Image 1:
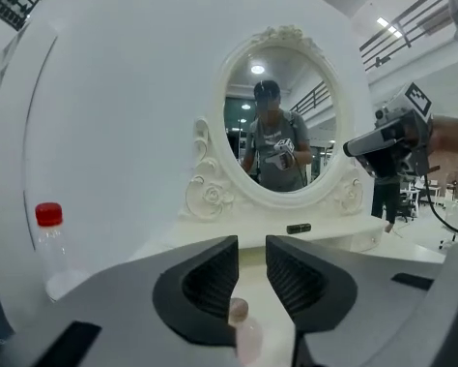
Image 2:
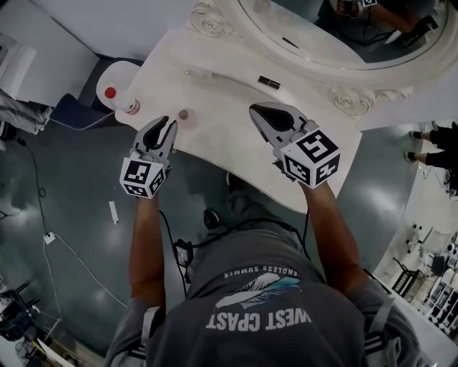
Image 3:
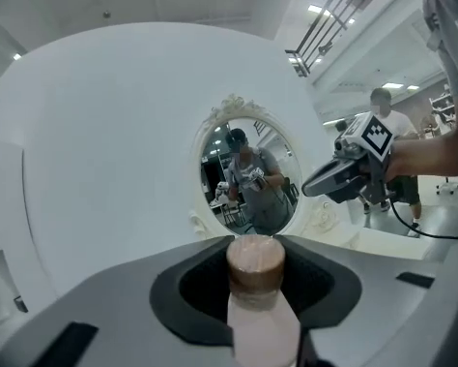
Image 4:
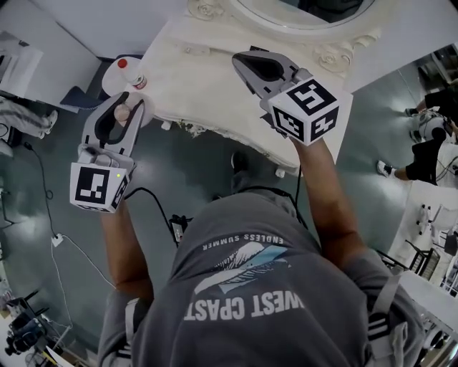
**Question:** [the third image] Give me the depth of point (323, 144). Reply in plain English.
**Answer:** Point (323, 144) appears at a camera distance of 25.4 inches.

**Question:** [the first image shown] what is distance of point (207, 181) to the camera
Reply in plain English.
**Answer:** The range from the camera to point (207, 181) is 17.4 inches.

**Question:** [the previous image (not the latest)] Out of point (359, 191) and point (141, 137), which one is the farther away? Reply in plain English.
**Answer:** Of the pair point (359, 191) and point (141, 137), the one farther out is point (141, 137).

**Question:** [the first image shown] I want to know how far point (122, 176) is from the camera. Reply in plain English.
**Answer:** Along the camera's viewing axis, point (122, 176) is 17.8 inches out.

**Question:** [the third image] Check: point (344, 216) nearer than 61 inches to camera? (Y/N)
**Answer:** Y

